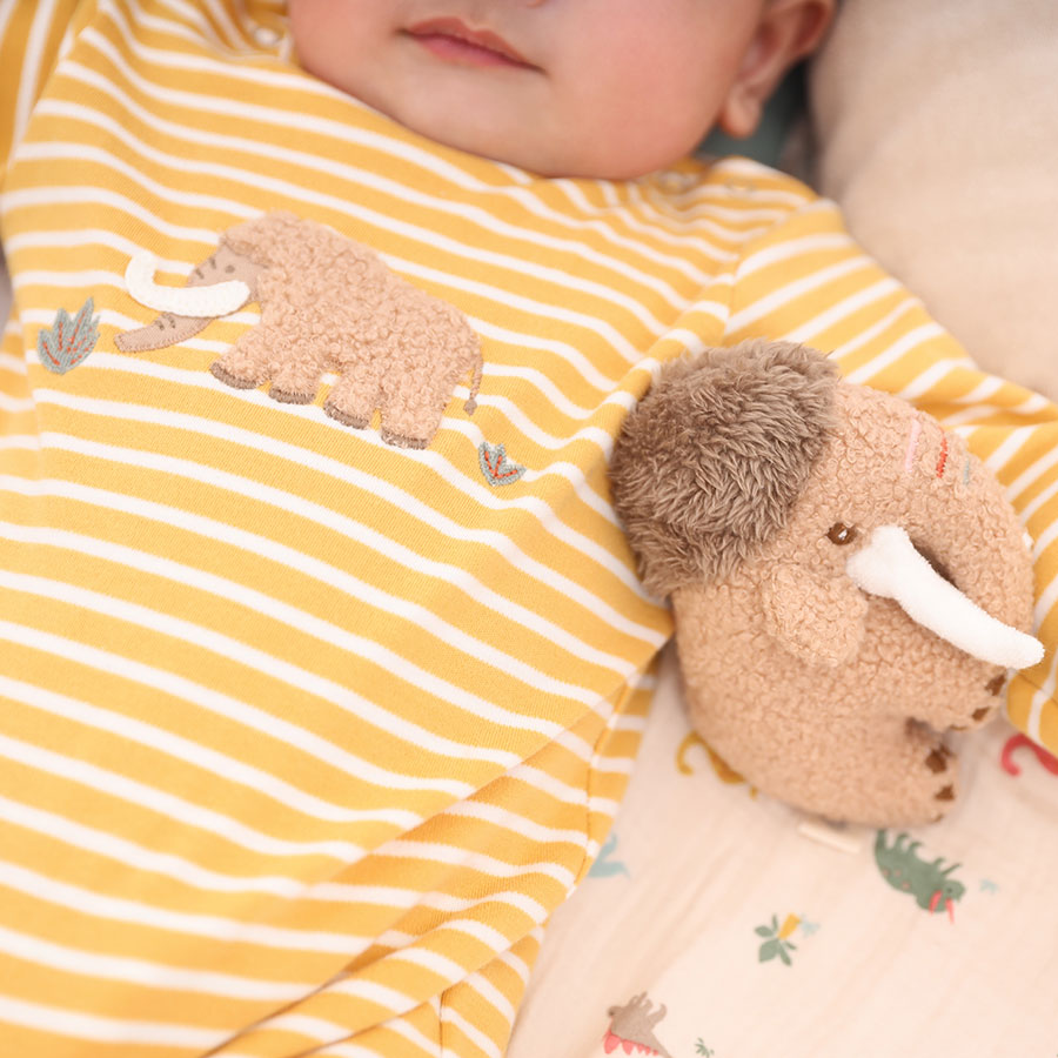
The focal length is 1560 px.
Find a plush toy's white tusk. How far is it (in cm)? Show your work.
Pixel: (937, 601)
Opposite edges: (859, 549), (1033, 664)
Apparent size = √((1033 − 859)² + (664 − 549)²) = 209 px
True size ≈ 4.9 cm
Depth = focal length × true size ÷ apparent size = 1560 × 4.9 ÷ 209 = 36.6 cm
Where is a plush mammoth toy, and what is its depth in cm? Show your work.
Pixel: (823, 578)
Opposite edges: (703, 356), (950, 808)
Apparent size = √((950 − 703)² + (808 − 356)²) = 515 px
True size ≈ 12.6 cm
Depth = focal length × true size ÷ apparent size = 1560 × 12.6 ÷ 515 = 38.2 cm
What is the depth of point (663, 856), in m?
0.432
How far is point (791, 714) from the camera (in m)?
0.402
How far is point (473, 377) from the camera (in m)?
0.402
